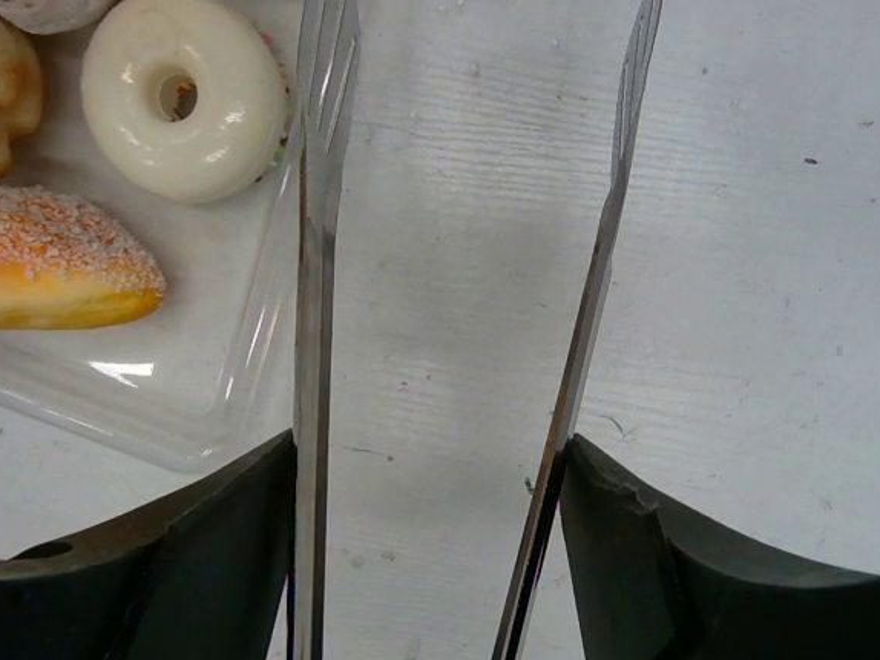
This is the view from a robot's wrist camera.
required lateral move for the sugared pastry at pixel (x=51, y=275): Left
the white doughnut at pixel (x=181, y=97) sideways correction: Left by 9.2 cm
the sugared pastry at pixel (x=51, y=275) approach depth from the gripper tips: 7.2 cm
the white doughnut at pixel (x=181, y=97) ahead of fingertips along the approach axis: 12.7 cm
